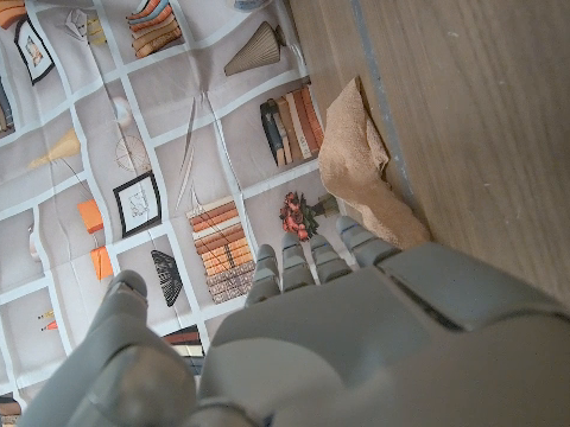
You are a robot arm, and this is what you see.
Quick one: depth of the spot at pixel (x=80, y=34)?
It's about 51.9cm away.
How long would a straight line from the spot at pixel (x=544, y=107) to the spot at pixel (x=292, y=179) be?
~41.7cm
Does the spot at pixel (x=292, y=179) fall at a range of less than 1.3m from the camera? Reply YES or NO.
YES
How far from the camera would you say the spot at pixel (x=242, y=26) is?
Roughly 54.5cm.
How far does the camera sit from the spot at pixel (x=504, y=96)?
14.5cm or so.
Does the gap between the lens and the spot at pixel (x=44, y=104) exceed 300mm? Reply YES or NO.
YES
